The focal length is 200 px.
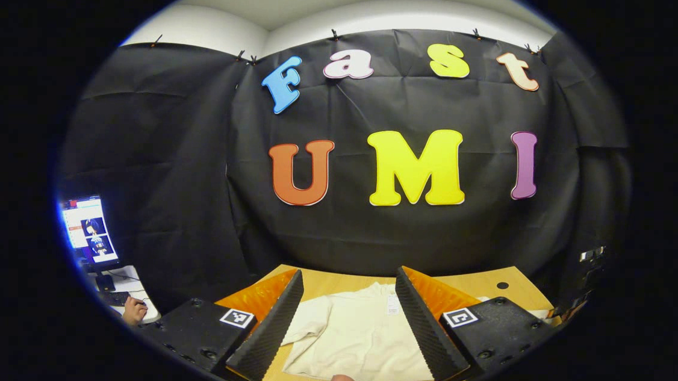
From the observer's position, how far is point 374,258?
70.7 centimetres

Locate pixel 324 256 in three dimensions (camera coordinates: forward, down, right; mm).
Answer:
(780, 322, -67)

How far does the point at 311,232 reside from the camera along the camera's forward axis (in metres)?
0.788

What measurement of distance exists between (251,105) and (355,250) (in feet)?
3.068

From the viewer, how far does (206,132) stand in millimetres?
775

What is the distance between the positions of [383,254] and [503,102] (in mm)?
876

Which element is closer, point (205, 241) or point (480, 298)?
point (480, 298)

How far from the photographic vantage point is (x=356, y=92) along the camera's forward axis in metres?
0.684

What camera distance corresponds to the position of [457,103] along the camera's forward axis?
56.6 centimetres

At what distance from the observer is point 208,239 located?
2.603ft

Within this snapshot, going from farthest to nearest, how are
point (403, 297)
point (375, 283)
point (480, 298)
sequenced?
point (375, 283) > point (480, 298) > point (403, 297)

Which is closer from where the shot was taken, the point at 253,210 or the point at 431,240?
the point at 431,240

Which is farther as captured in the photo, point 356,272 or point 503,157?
point 356,272

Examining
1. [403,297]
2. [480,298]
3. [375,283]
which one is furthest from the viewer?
[375,283]

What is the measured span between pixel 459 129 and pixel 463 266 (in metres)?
0.619

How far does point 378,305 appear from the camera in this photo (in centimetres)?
50.5

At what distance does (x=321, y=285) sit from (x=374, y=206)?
41.2cm

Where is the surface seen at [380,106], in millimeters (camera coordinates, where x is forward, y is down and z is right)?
(655, -365, 154)

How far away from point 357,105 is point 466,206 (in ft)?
1.978

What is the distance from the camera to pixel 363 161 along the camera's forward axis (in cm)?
68.6

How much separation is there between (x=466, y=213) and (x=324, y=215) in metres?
0.549

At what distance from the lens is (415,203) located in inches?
25.02

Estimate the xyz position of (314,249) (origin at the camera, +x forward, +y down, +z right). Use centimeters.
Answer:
(79.3, 28.9, -11.1)
